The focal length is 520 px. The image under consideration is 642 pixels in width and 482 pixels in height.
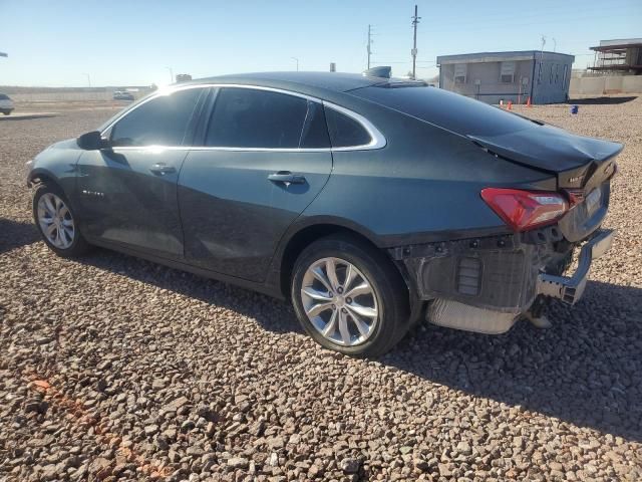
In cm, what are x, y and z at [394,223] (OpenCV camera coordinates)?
(40, -10, 283)

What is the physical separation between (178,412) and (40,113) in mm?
36269

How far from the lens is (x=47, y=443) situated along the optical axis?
2510 mm

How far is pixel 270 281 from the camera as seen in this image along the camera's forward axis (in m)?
3.53

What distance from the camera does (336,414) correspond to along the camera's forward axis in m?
2.71

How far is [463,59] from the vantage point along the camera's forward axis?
133 ft

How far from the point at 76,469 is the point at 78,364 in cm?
96

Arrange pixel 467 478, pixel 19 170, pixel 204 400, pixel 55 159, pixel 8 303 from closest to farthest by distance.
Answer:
1. pixel 467 478
2. pixel 204 400
3. pixel 8 303
4. pixel 55 159
5. pixel 19 170

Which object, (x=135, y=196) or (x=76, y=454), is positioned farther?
(x=135, y=196)

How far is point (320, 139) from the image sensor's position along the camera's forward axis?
3.24 m

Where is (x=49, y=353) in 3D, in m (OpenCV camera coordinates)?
(-1.72, 0.72, 3.31)

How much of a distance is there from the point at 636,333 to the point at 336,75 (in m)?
2.69

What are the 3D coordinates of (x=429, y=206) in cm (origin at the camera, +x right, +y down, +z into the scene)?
(57, -18, 274)

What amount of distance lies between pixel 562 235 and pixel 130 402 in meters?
2.46

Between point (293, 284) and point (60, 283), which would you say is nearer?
point (293, 284)

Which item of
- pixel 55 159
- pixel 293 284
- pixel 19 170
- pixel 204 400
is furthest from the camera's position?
pixel 19 170

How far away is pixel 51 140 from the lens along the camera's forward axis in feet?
54.5

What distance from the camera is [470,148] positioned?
277 centimetres

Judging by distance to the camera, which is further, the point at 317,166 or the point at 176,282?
the point at 176,282

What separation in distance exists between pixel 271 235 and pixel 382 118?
1.01 metres

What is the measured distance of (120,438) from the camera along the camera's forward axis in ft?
8.38

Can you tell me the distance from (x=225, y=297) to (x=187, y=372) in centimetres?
109

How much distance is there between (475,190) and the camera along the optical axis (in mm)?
2646
